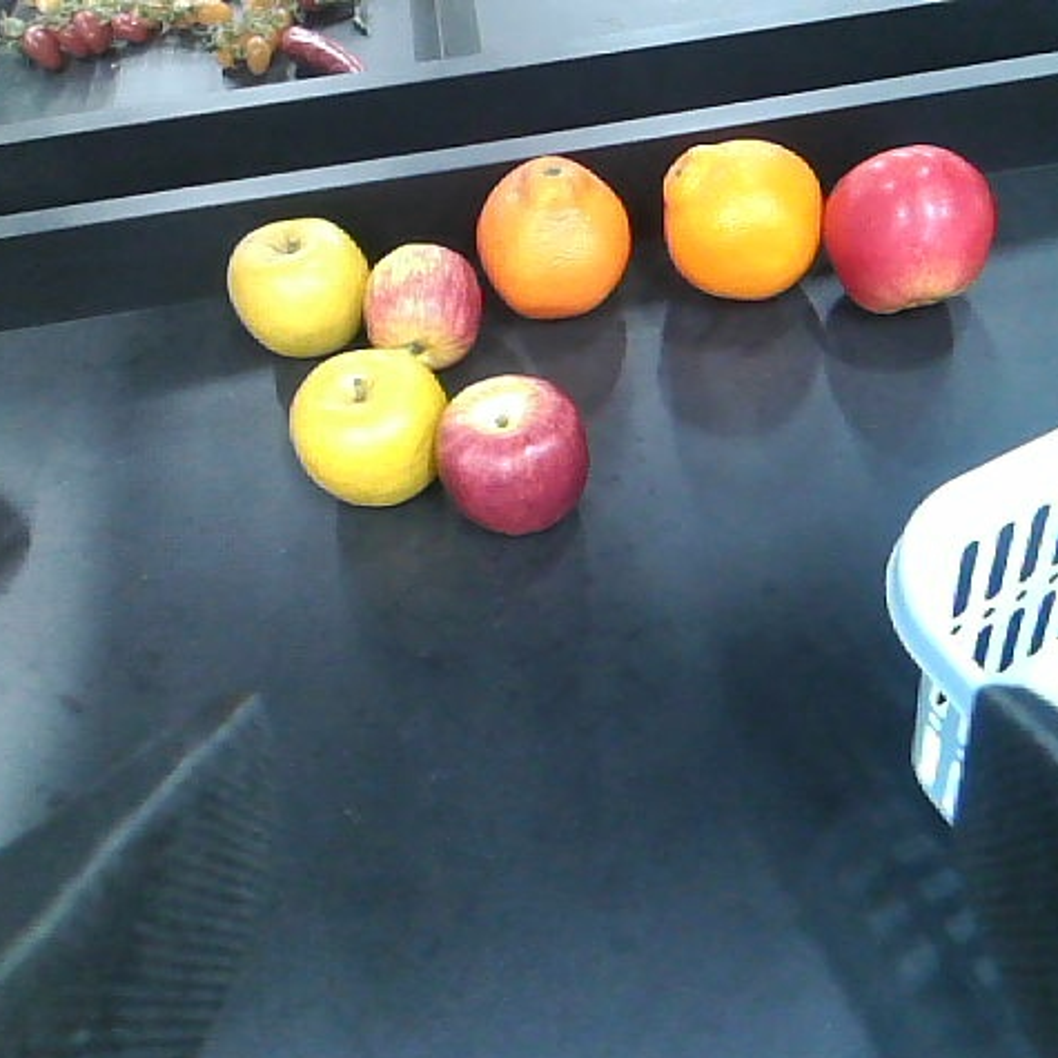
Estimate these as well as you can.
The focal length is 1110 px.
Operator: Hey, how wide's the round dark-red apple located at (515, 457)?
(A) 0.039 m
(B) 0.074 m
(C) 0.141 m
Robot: B
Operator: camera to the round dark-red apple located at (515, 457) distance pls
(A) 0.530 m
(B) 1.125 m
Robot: A
